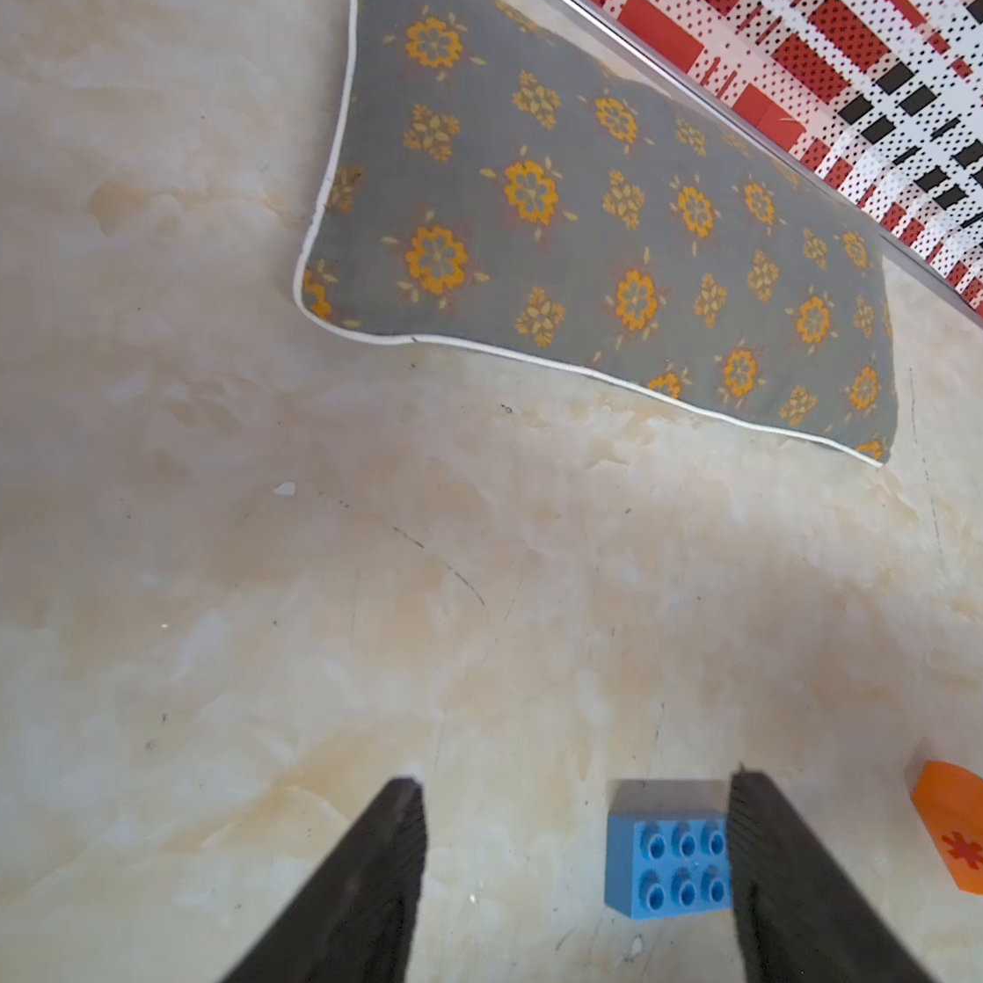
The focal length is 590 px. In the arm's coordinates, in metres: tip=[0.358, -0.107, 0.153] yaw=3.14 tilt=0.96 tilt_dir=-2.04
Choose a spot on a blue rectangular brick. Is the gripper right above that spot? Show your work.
Blue rectangular brick: pixel (671, 855)
Where the gripper would land: (356, 751)
Offset right in the picture ≈ 0.126 m
Offset up in the picture ≈ -0.041 m
Picture right, in the arm's axes = (cos(yaw), sin(yaw)) = (cos(3.14), sin(3.14)) = (-1.000, 0.002)
Picture up, in the arm's axes = (-sin(yaw), cos(yaw)) = (-0.002, -1.000)
Move = offset right × picture right + offset up × picture up = 0.126 × (-1.000, 0.002) + (-0.041) × (-0.002, -1.000) = (-0.126, 0.041) m
Target = tip + move = (0.358, -0.107) + (-0.126, 0.041) = (0.232, -0.066) m
Distance to move = √((-0.126)² + 0.041²) = 0.133 m
Lined up (within 0.02 m)? 0.133 ≥ 0.02, so no
